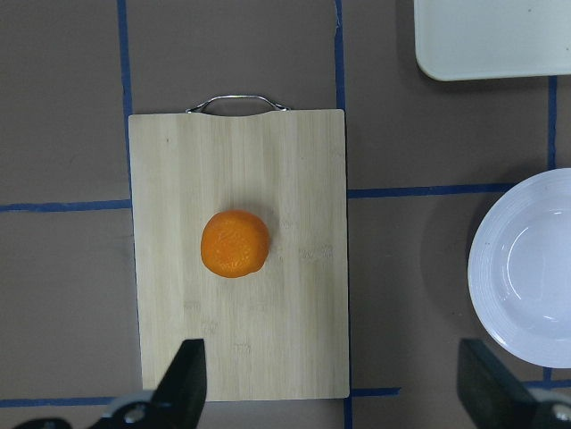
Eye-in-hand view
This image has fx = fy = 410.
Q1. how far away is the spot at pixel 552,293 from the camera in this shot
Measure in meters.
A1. 0.479

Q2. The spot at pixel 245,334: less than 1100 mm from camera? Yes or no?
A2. yes

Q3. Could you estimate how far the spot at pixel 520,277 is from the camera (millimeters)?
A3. 476

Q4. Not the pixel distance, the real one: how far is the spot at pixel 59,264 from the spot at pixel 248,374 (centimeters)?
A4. 25.6

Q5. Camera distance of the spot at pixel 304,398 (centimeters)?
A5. 48.6

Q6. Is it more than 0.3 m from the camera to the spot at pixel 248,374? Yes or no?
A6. yes

